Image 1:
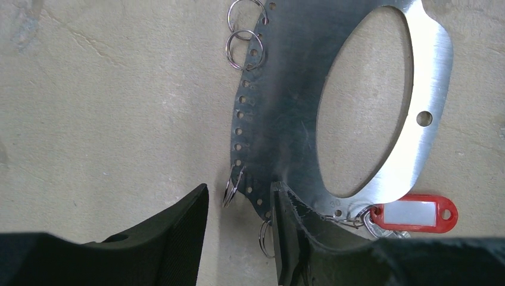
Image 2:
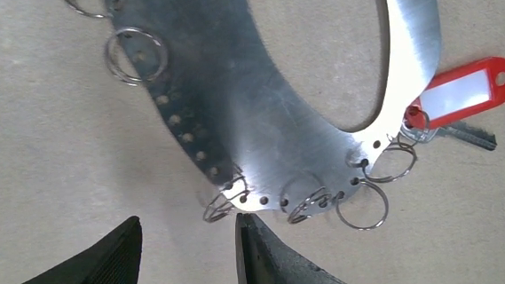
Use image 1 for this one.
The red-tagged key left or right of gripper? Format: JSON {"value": "right"}
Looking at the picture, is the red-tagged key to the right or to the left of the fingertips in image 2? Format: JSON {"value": "right"}
